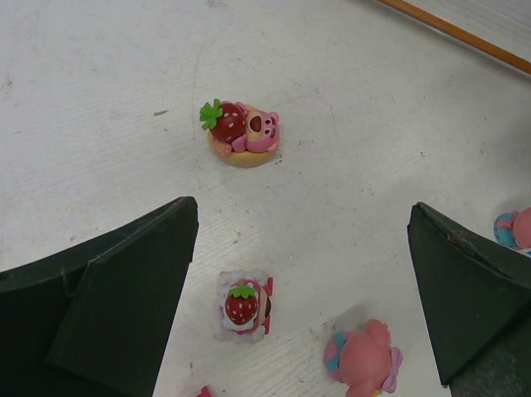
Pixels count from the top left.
To help someone find the strawberry toy located at (222, 118), should I tell them to look right of the pink toy located at (361, 359) in the image? -> No
Viewed from the camera, which direction does the strawberry toy located at (222, 118) move if it trades places with the pink toy located at (361, 359): right or left? -> Right
If this picture were rotated 90 degrees clockwise, which of the strawberry toy located at (222, 118) or the pink toy located at (361, 359) would be further left? -> The pink toy
